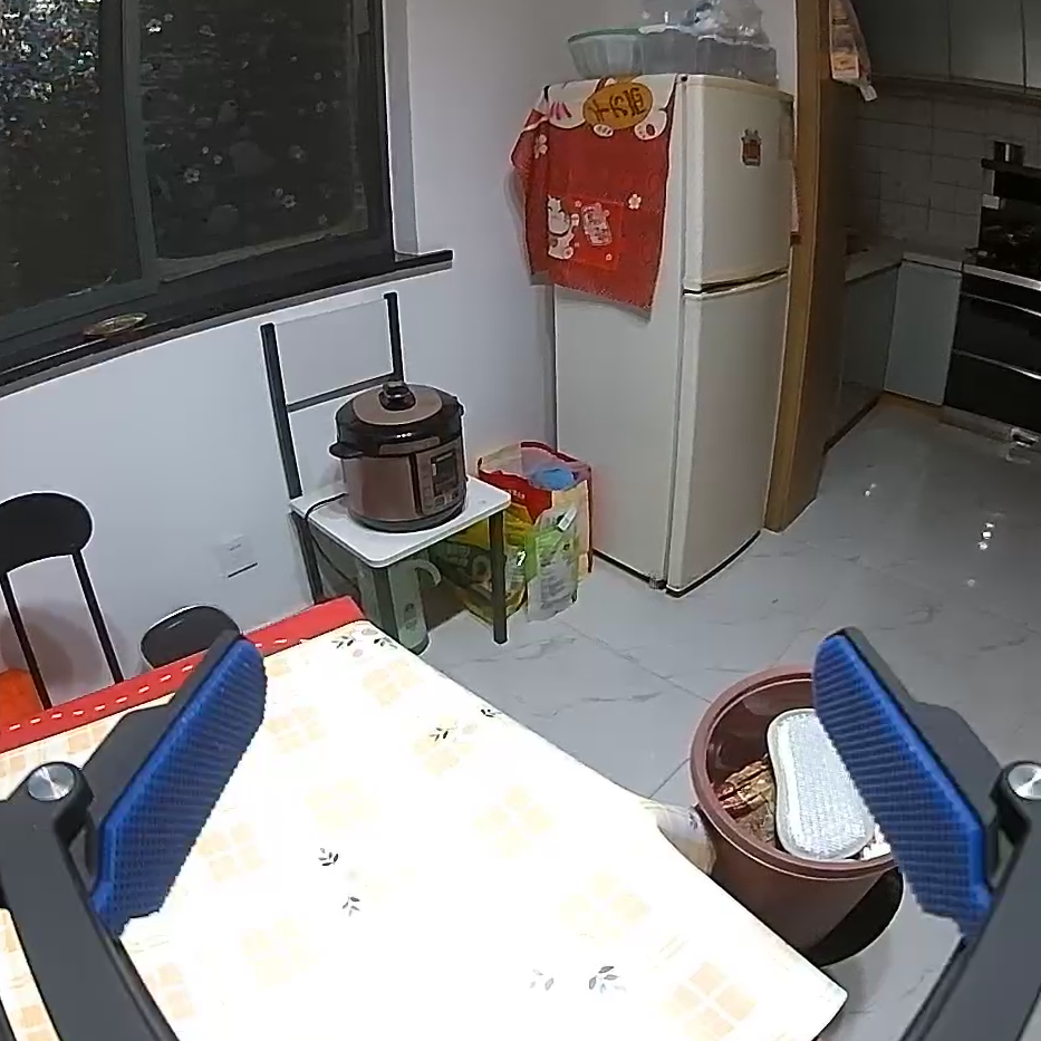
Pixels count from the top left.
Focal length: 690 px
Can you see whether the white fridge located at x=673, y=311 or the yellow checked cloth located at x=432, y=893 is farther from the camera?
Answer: white fridge
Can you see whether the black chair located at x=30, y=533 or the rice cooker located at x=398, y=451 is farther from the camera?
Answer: rice cooker
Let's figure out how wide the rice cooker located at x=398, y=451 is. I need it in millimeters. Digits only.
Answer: 262
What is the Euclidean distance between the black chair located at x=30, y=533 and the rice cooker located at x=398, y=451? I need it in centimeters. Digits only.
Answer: 72.4
